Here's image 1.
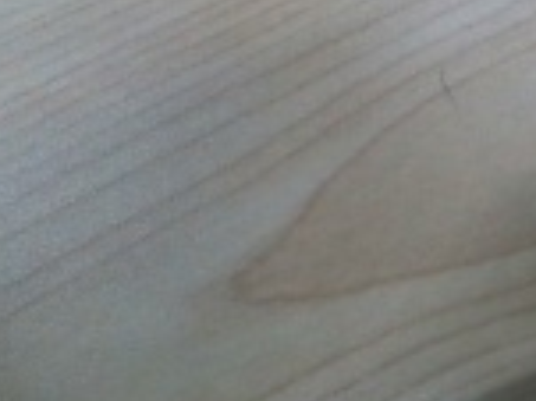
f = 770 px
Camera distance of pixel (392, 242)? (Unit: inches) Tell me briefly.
Pixel (392, 242) sits about 4.2 inches away.
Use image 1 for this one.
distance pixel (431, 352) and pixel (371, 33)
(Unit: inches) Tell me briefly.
Straight line: 1.8 inches.
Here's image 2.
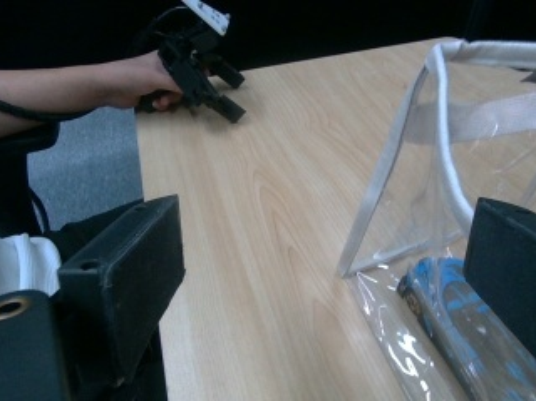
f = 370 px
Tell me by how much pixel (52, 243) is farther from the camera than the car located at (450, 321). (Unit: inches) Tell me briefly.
Looks like 5.9 inches.
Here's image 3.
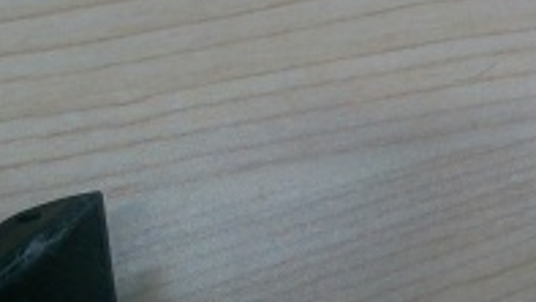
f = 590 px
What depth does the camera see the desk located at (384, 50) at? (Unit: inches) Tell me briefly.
Close to 4.9 inches.
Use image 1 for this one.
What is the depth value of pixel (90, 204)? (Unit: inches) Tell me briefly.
Somewhere near 4.0 inches.
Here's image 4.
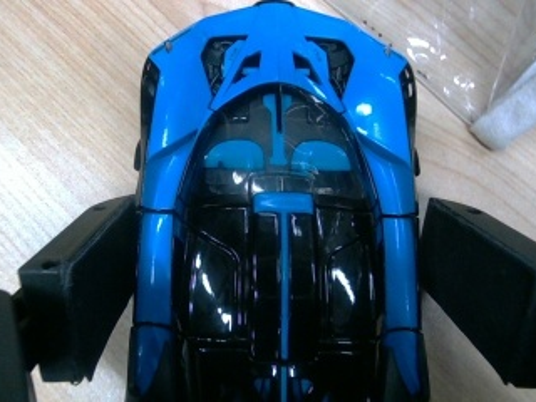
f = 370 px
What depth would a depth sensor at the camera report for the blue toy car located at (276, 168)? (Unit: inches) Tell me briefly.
The blue toy car located at (276, 168) sits about 3.0 inches away.
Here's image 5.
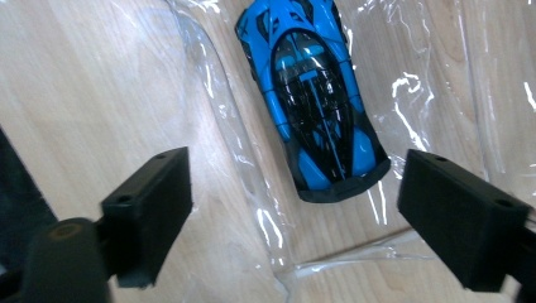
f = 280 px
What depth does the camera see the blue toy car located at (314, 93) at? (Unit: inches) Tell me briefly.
Maybe 7.3 inches.
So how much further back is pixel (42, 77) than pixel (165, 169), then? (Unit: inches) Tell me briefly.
Approximately 4.8 inches.
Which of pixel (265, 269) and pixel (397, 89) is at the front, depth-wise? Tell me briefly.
Pixel (397, 89) is closest.
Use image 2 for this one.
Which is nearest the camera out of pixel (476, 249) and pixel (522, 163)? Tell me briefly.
Pretty sure it's pixel (476, 249).
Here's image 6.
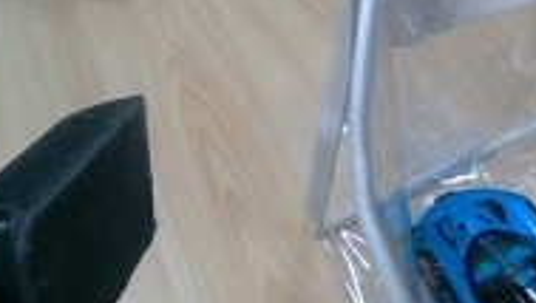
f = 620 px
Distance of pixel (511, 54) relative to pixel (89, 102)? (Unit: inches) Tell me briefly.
Estimated: 11.1 inches.
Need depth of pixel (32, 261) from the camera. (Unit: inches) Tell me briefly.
It's 2.7 inches away.
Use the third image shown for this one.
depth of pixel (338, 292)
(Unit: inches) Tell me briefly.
The camera is 3.9 inches from pixel (338, 292).
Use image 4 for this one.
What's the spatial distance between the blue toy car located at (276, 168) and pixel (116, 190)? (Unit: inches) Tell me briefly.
2.2 inches or so.
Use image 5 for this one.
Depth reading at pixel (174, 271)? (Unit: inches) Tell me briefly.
Looks like 9.6 inches.
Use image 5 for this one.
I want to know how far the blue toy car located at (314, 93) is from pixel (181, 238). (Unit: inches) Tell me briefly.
6.5 inches or so.
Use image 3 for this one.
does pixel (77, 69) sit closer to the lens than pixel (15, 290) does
Nope.
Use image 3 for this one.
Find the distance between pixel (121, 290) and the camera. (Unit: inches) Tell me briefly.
Somewhere near 4.1 inches.
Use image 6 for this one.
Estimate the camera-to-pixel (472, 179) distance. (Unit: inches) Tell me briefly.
It's about 13.7 inches away.
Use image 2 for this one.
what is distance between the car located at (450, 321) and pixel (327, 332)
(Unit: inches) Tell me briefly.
Somewhere around 3.6 inches.
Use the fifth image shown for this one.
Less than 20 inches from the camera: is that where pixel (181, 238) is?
Yep.
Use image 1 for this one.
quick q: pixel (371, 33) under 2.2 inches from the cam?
Nope.
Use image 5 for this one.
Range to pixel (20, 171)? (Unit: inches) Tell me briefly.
It's 9.3 inches away.
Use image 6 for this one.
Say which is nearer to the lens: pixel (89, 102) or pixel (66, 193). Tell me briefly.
The closer one is pixel (66, 193).
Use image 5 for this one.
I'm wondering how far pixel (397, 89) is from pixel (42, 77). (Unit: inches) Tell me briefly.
They're about 10.6 inches apart.
